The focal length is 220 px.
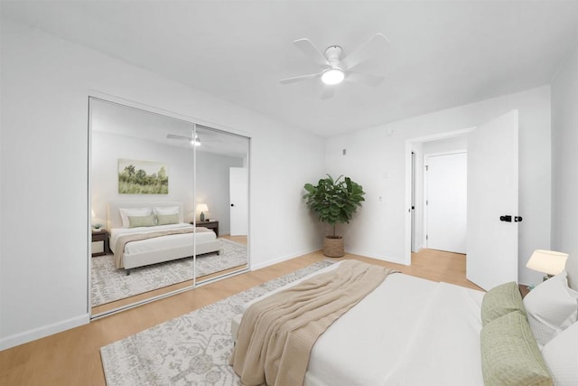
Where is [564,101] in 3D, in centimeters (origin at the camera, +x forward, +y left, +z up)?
(230, -287, 95)

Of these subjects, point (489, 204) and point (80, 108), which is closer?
point (80, 108)

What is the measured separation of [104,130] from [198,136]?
39.2 inches

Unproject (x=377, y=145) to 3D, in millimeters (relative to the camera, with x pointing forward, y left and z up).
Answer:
(4293, -1728, 930)

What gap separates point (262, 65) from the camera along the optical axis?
2.35m

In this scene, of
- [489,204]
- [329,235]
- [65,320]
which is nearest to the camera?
[65,320]

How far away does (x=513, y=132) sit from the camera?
248cm

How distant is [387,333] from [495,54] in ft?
8.96

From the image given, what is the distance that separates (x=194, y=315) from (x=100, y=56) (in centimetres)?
276

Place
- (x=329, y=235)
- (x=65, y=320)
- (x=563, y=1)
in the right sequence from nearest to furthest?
1. (x=563, y=1)
2. (x=65, y=320)
3. (x=329, y=235)

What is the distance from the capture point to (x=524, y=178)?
286cm

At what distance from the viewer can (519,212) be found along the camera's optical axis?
9.51 ft

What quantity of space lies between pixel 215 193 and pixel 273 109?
5.25ft

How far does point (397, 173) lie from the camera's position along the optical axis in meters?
4.02

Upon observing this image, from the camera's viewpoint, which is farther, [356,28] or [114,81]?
[114,81]

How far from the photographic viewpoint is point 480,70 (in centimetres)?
241

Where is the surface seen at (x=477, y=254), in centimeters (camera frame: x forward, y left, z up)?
(303, -258, -84)

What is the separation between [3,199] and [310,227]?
414 centimetres

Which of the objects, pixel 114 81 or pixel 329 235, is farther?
pixel 329 235

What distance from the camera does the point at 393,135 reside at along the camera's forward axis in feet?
13.3

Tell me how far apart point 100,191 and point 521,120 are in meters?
5.10

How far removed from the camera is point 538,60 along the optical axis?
88.0 inches

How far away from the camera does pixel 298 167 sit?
4.48 meters
